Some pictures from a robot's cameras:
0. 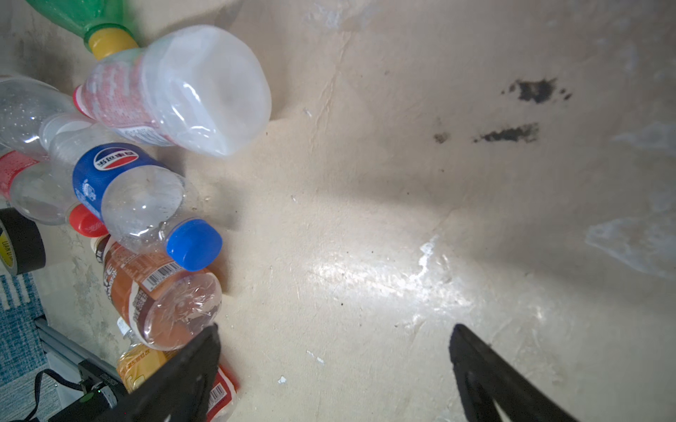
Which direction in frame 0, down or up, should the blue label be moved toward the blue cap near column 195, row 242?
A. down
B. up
A.
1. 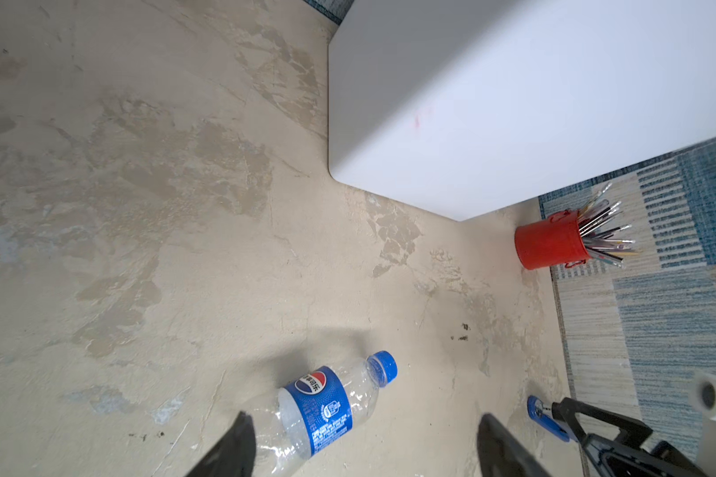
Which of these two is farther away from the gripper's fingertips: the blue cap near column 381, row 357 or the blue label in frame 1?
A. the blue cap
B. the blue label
A.
